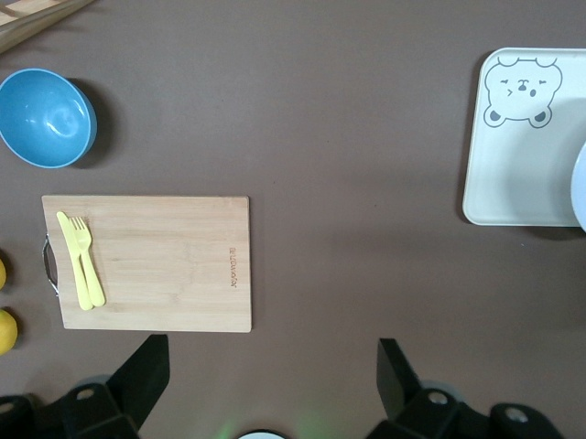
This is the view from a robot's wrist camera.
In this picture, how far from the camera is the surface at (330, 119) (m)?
Depth: 0.54 m.
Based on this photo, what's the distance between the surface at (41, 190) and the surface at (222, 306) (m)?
My estimate is 0.35 m.
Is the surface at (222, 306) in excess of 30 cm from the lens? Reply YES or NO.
YES
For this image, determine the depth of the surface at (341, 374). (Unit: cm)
65 cm or so.
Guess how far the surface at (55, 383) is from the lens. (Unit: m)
0.66 m.
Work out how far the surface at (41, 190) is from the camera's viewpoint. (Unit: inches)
It's about 22 in away.
